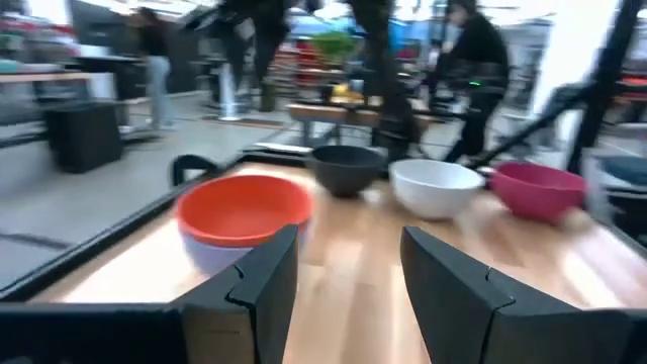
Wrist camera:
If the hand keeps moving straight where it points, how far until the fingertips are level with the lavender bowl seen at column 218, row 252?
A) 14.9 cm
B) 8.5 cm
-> A
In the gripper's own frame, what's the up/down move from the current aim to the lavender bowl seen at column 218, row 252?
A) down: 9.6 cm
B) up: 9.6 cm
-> A
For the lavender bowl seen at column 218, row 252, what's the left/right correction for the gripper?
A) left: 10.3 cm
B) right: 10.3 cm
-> A
